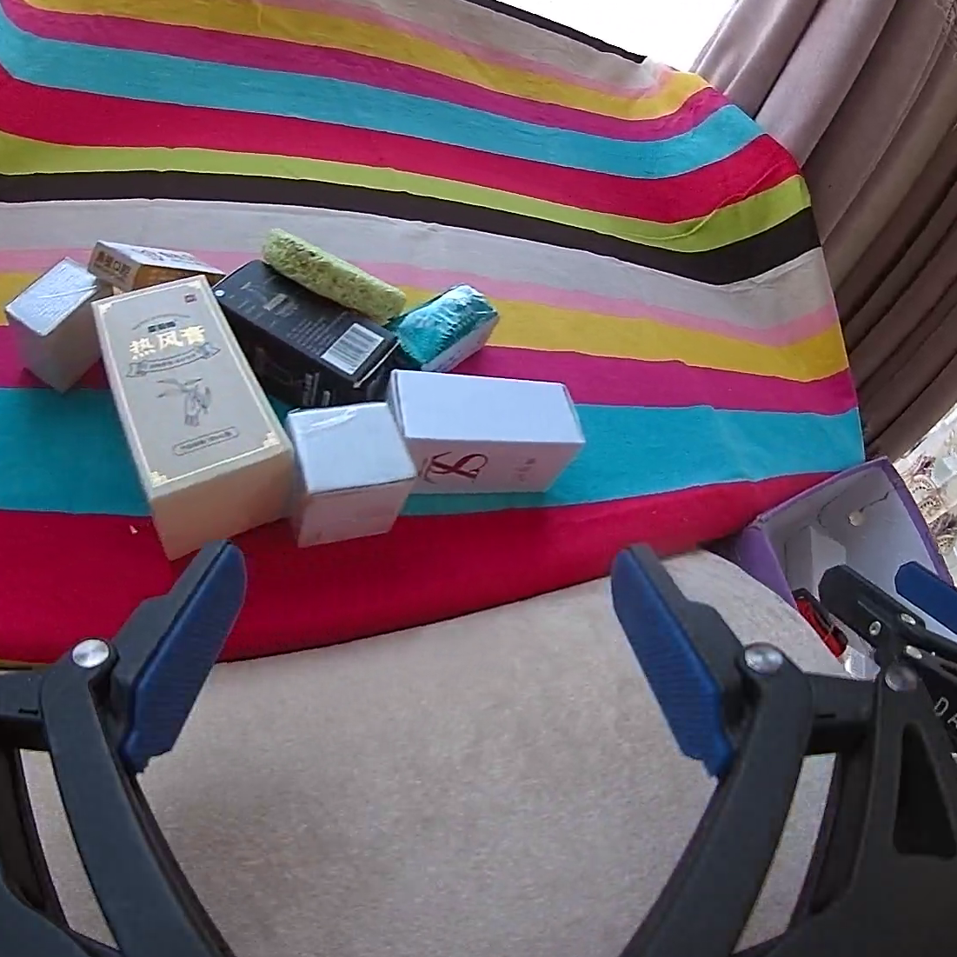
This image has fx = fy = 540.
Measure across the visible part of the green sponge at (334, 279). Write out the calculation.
True span ≈ 7.4 cm
Opposite edges: (264, 244), (402, 314)
Apparent span = √((402 - 264)² + (314 - 244)²) = 155 px
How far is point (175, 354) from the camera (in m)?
0.177
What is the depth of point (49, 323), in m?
0.179
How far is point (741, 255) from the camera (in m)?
0.493
